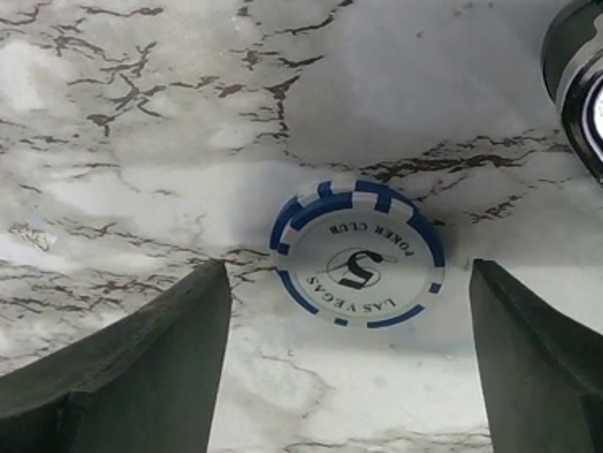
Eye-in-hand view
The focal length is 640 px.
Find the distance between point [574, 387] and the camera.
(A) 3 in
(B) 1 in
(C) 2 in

A

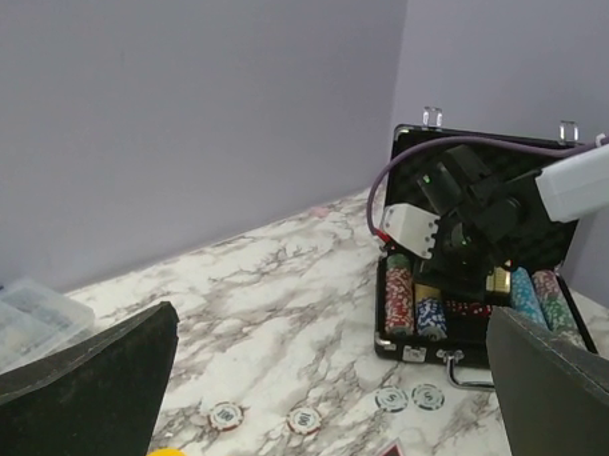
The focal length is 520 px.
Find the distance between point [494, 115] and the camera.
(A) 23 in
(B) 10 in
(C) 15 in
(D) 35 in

D

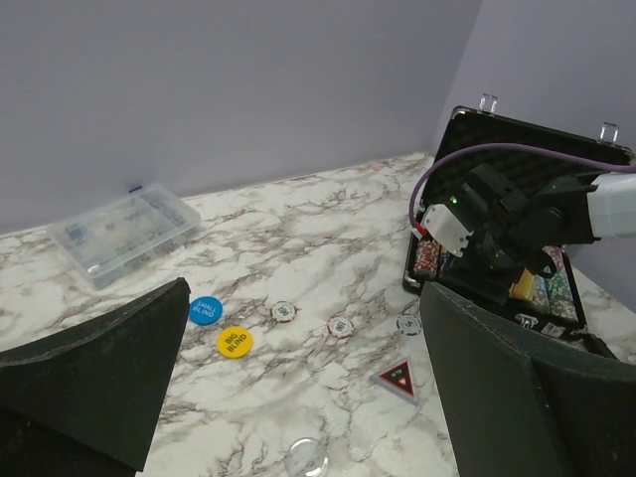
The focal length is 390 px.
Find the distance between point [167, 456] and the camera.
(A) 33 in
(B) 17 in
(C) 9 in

B

